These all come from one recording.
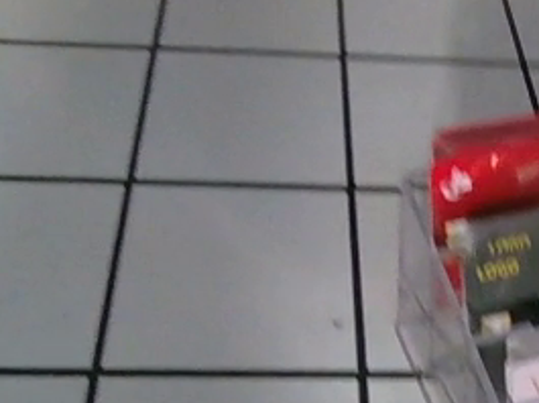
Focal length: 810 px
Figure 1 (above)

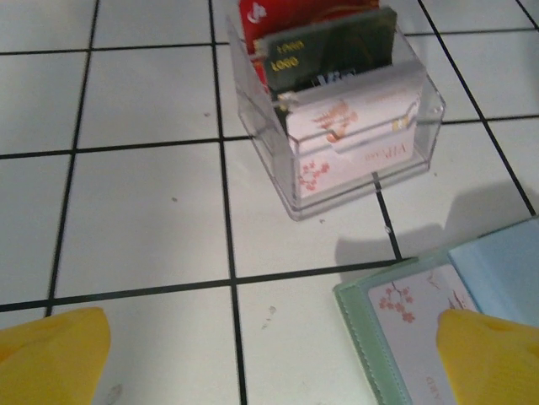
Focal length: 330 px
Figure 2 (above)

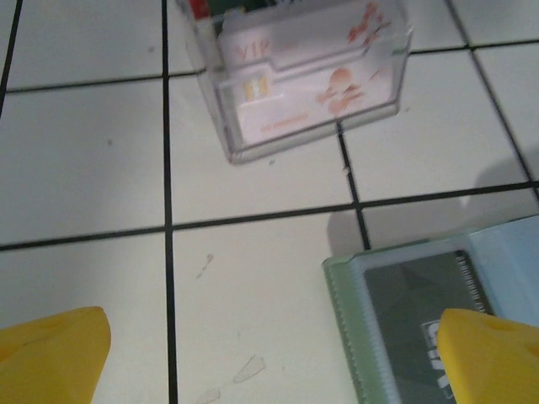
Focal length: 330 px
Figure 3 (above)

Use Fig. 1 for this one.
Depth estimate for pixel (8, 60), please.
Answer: Approximately 43.2 centimeters.
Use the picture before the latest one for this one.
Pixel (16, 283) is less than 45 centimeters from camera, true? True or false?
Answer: True.
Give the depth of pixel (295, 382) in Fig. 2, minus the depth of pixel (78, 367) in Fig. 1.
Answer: -13.6 centimeters.
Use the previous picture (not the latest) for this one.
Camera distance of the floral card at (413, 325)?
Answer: Approximately 17.4 centimeters.
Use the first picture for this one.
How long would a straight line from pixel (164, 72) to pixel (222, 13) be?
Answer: Approximately 6.1 centimeters.
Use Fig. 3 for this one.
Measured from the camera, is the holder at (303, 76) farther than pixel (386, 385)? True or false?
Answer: True.
